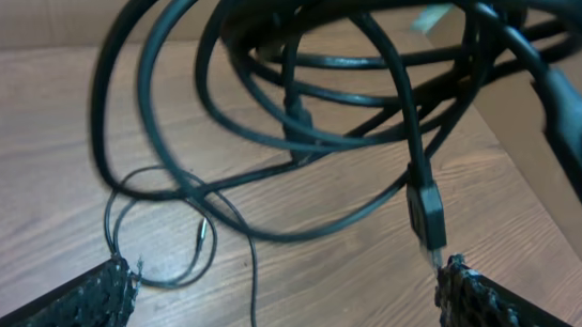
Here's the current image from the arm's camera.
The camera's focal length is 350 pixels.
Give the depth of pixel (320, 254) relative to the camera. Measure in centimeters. 53.2 cm
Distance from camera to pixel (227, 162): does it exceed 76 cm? No
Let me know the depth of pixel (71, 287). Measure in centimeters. 7.4 cm
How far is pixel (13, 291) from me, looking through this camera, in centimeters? 36.9 cm
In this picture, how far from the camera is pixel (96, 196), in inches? 17.4 in
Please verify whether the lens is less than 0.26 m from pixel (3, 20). No
